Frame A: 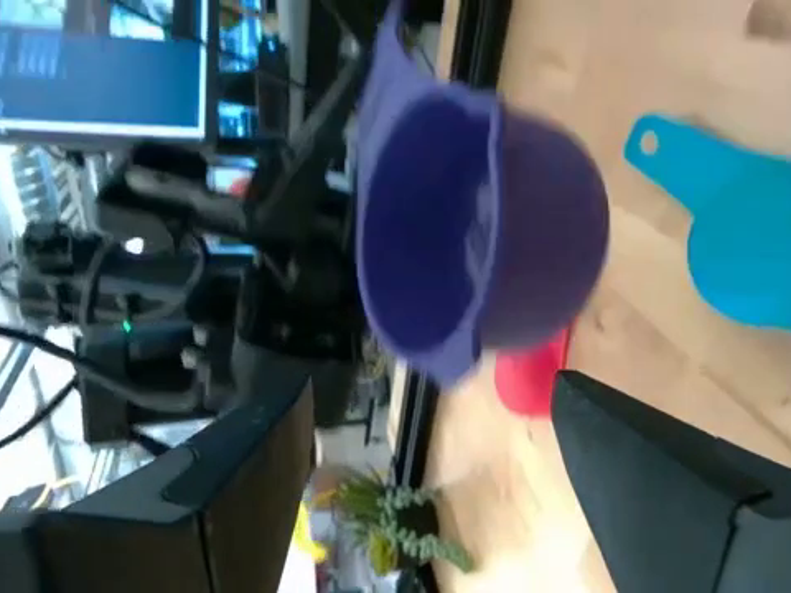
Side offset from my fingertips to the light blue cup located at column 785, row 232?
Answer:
12.2 cm to the right.
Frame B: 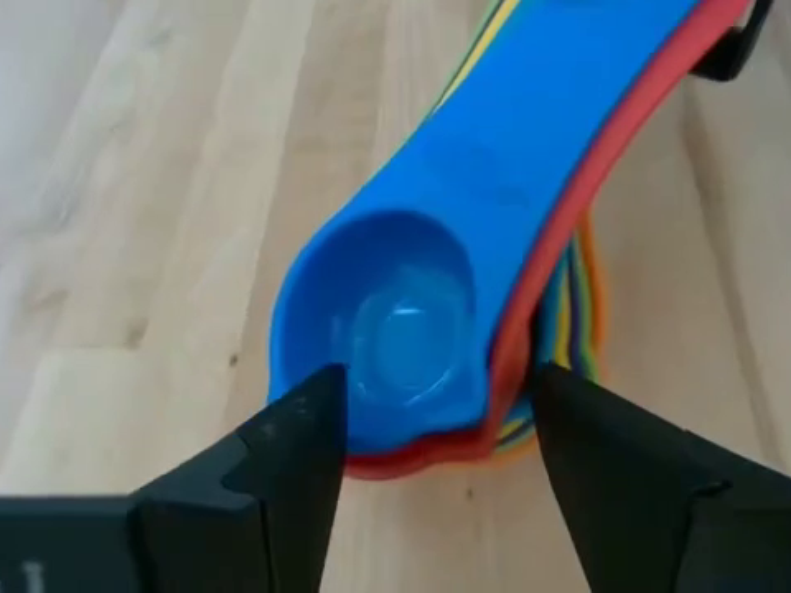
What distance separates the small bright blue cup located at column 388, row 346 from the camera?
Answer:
11.5 cm.
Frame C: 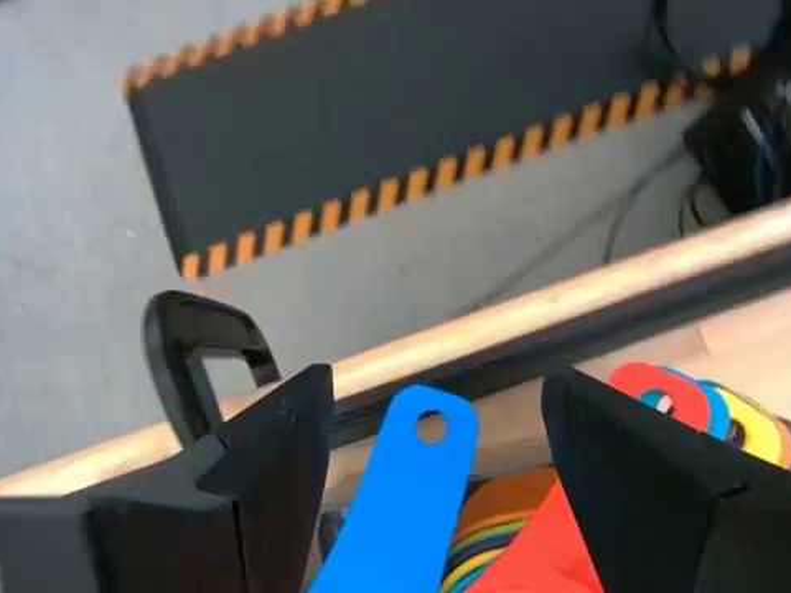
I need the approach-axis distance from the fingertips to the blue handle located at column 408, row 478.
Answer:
4.0 cm.
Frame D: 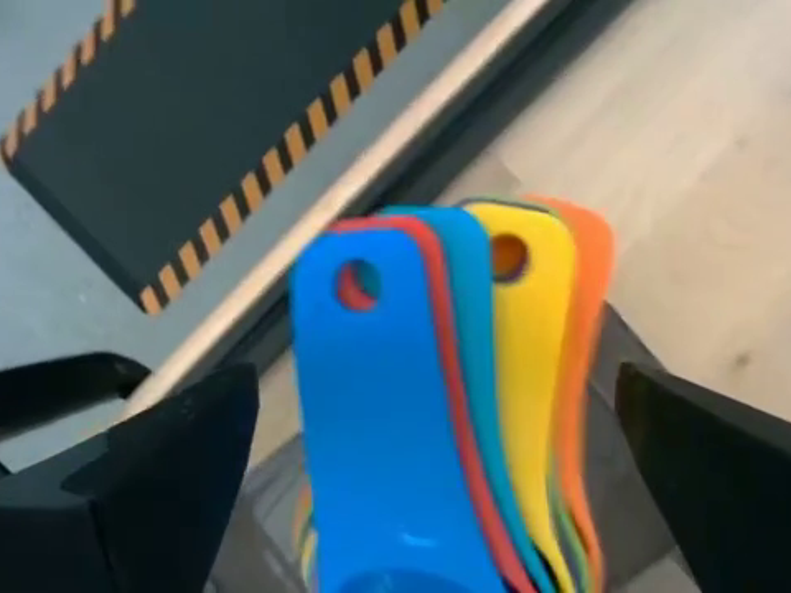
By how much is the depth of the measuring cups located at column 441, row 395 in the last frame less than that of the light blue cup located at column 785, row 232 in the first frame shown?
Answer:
6.9 cm.
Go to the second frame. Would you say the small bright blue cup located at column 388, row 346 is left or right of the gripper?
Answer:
Left.
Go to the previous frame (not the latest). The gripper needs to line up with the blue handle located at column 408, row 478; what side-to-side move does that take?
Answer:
0.6 cm to the left.
